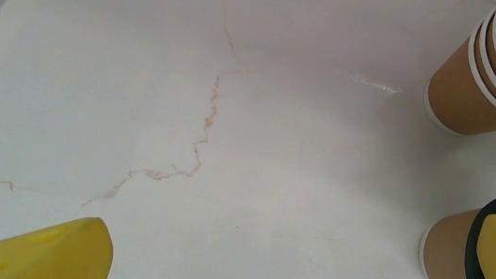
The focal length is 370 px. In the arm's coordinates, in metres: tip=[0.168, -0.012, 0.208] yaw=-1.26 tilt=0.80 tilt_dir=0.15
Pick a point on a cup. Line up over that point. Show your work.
Cup: at (450, 267)
Going straight down, the gripper lands at: (251, 230)
Offset right in the image ≈ 0.124 m
Offset up in the image ≈ -0.023 m
Image right, in the arm's axes = (cos(yaw), sin(yaw)) = (cos(-1.26), sin(-1.26)) = (0.306, -0.952)
Image up, in the arm's axes = (-sin(yaw), cos(yaw)) = (0.952, 0.306)
Move = offset right × image right + offset up × image up = 0.124 × (0.306, -0.952) + (-0.023) × (0.952, 0.306) = (0.016, -0.125) m
New position = tip + move = (0.168, -0.012) + (0.016, -0.125) = (0.184, -0.137) m
Length of the move = √(0.016² + (-0.125)²) = 0.126 m
Lined up to begin with (within 0.02 m)? 0.126 ≥ 0.02, so no
